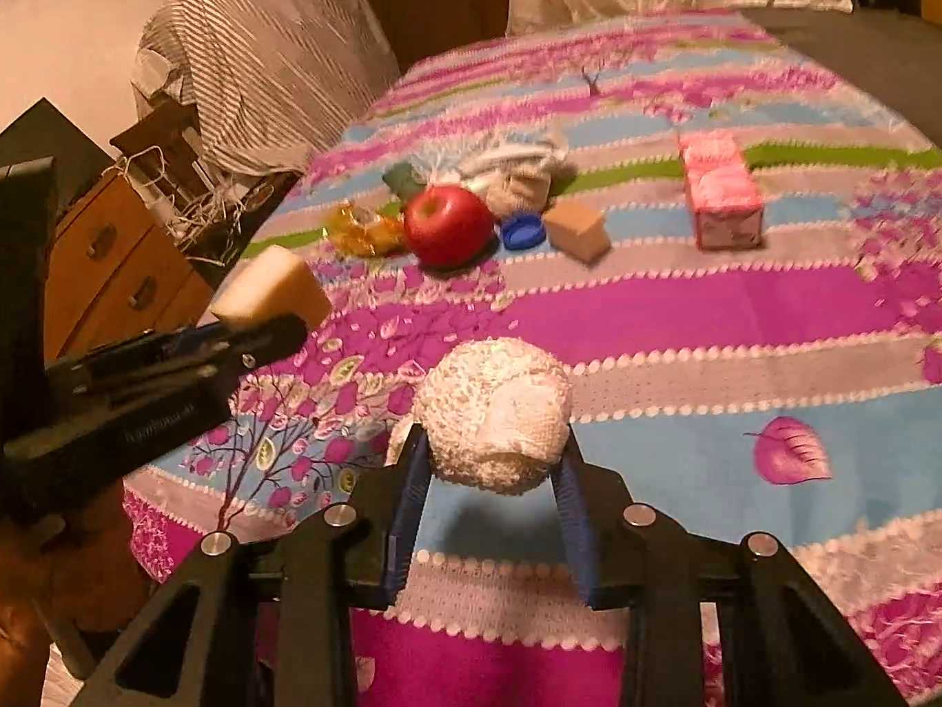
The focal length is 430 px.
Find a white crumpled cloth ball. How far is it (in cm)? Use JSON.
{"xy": [495, 412], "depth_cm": 11.2}
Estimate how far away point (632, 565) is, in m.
0.068
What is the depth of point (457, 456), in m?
0.111
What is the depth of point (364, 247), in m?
0.421
